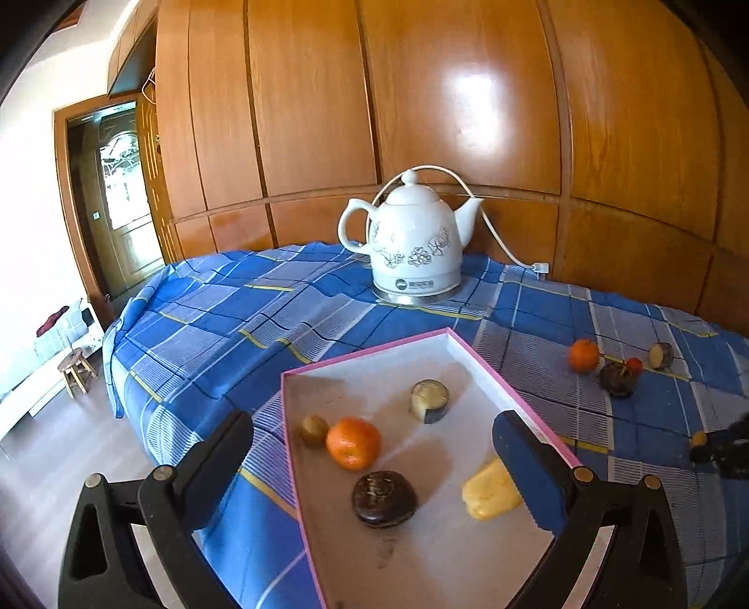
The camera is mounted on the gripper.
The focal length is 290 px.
To tow the cut dark-skinned chunk over to the small brown fruit located at (313, 428), which way should the robot drag it, right or left?

left

If the camera image were flipped horizontally, on which side of the cut dark-skinned chunk would the small brown fruit located at (313, 428) appear, right or left?

right

Suppose the photo is turned upside down. Does the white kettle end up nearer the top than the cut dark-skinned chunk?

no

